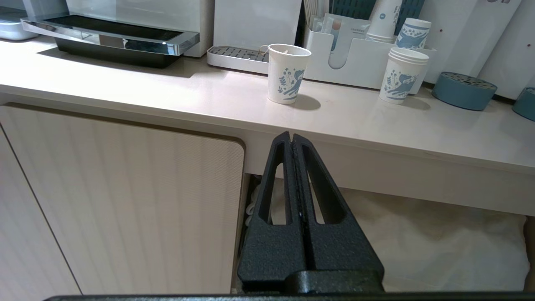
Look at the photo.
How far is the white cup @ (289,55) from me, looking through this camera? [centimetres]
Depth: 43 centimetres.
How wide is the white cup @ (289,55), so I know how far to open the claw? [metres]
I'd estimate 0.06 metres.
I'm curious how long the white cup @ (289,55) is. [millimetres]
About 107 millimetres.
